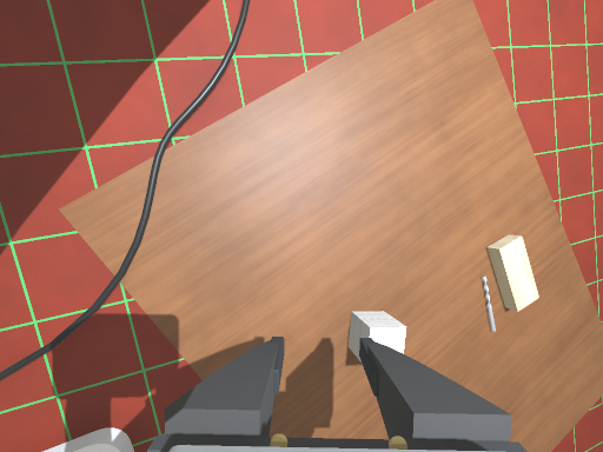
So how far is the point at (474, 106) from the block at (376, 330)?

19.7 centimeters.

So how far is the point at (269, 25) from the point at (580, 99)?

29.6 centimeters.

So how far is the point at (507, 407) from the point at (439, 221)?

19.7 centimeters.

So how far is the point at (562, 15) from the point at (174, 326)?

41.2 centimeters.

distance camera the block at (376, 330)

16.8 centimeters.

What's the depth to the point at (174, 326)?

16.3 centimeters.

